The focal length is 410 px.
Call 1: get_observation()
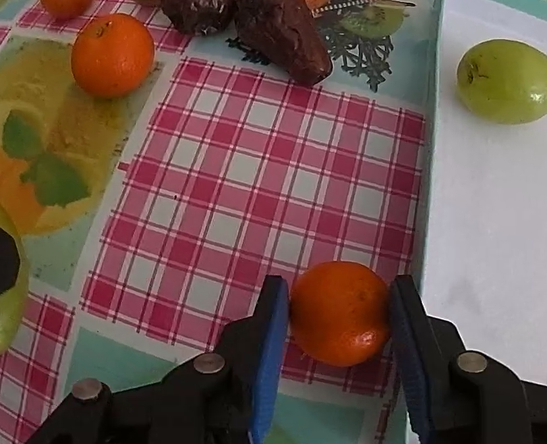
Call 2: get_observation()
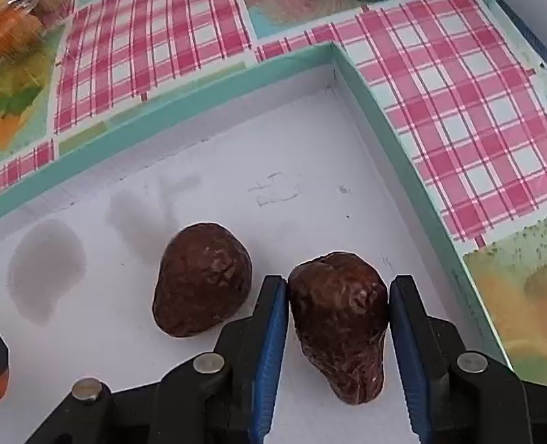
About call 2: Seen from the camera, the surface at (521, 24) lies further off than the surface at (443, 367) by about 95 millimetres.
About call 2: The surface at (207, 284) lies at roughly 134 millimetres from the camera.
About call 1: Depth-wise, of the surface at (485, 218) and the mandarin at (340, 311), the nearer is the mandarin at (340, 311).
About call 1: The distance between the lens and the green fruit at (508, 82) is 136 millimetres.
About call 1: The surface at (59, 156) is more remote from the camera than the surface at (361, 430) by 30 millimetres.
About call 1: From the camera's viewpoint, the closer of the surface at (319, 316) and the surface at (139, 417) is the surface at (139, 417).
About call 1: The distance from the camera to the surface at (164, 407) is 70 millimetres.
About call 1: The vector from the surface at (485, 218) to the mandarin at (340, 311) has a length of 81 millimetres.
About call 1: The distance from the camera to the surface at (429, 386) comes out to 72 millimetres.
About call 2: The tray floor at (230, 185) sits 173 millimetres from the camera.
